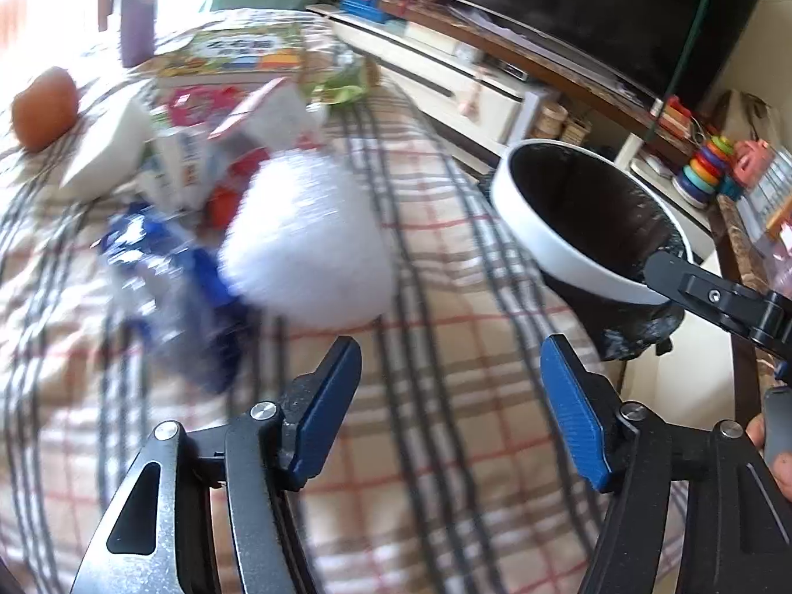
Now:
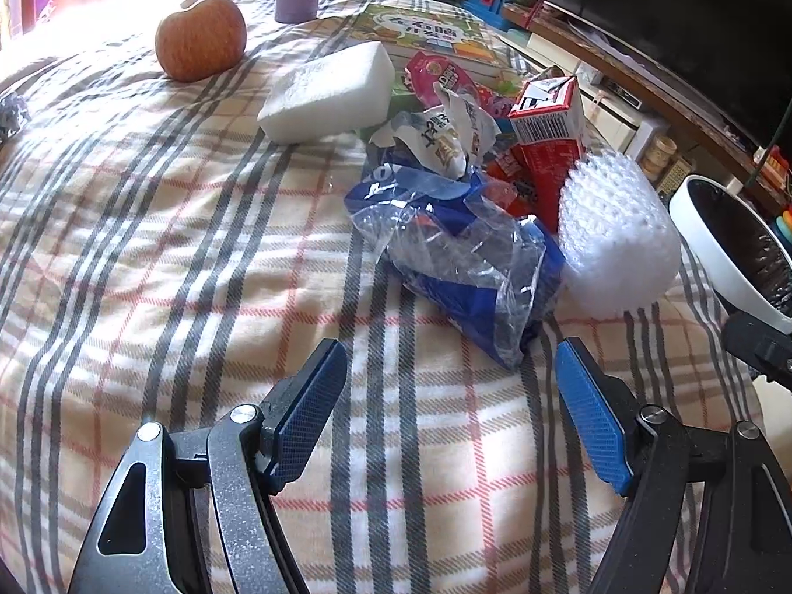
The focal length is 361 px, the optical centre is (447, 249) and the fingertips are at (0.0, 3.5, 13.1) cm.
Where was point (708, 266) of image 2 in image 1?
[528, 243]
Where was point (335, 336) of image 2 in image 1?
[98, 369]
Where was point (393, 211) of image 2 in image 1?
[109, 260]
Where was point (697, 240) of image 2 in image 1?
[516, 214]
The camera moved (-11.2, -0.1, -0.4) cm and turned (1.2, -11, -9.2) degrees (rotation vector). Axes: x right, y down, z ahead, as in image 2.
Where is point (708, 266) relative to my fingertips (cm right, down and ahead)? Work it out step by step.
In image 1: (528, 243)
Lens distortion: too large to triangulate
Depth ≈ 24.2 cm
Right of the camera ≈ 21.7 cm
Down from the camera ≈ 1.4 cm
Offset = (right, down, depth) - fingertips = (21.7, 1.4, 24.2) - (0.0, 3.5, 13.1) = (21.7, -2.1, 11.1) cm
Between the fingers? no
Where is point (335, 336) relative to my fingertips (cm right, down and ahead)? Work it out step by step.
In image 1: (98, 369)
Lens distortion: too large to triangulate
Depth ≈ 14.2 cm
Right of the camera ≈ -4.7 cm
Down from the camera ≈ 3.6 cm
Offset = (right, down, depth) - fingertips = (-4.7, 3.6, 14.2) - (0.0, 3.5, 13.1) = (-4.7, 0.1, 1.1) cm
Between the fingers? maybe
